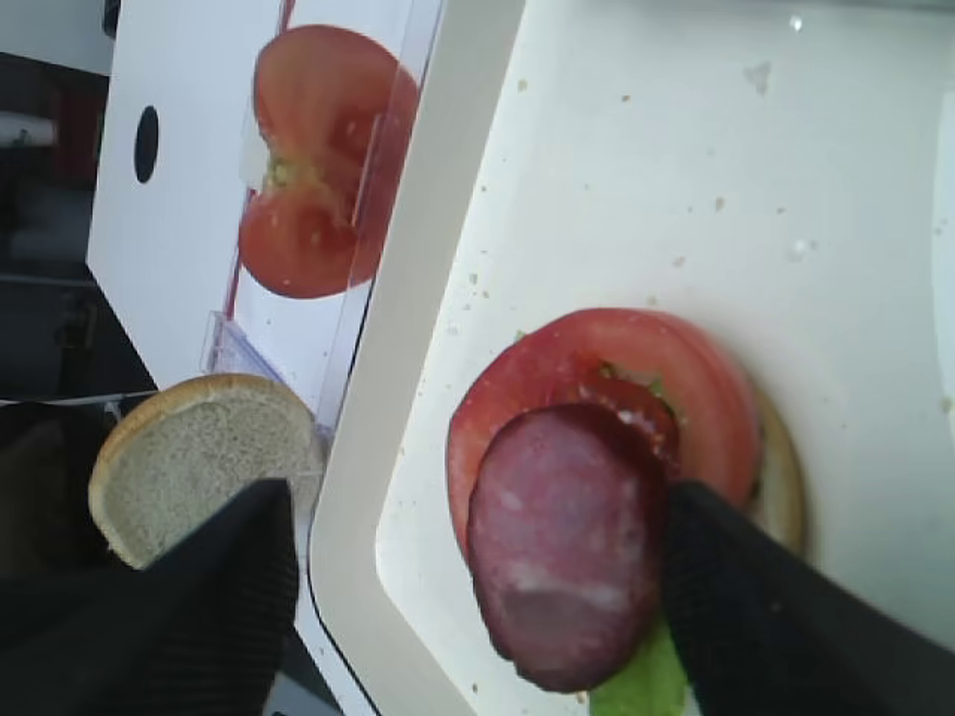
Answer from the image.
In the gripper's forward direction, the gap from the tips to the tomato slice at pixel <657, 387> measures 4.4 cm.
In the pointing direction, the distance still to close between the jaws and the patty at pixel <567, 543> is 2.2 cm.
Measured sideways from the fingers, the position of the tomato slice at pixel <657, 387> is 3.9 cm to the right.
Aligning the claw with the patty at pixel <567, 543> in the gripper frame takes 1.8 cm to the right and 1.8 cm down.
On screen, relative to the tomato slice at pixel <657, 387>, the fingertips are lower.
